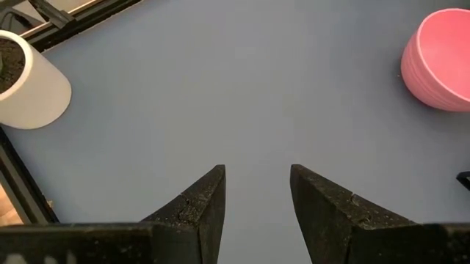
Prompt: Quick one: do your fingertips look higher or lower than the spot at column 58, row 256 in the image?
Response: Higher

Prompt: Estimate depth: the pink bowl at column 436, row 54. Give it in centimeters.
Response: 37.7 cm

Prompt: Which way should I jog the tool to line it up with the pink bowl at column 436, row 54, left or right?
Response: Right

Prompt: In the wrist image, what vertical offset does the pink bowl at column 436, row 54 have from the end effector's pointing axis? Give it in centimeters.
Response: 4.6 cm up

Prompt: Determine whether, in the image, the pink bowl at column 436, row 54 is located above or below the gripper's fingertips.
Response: Above

